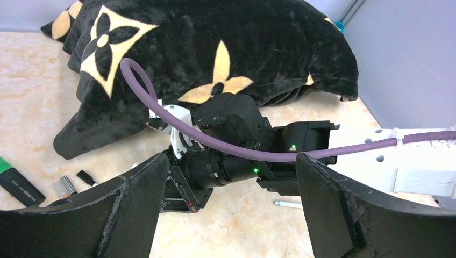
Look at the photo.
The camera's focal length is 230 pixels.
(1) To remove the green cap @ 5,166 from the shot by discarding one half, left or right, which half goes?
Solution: left
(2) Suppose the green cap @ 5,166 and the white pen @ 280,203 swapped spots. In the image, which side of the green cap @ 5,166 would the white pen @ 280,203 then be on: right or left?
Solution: left
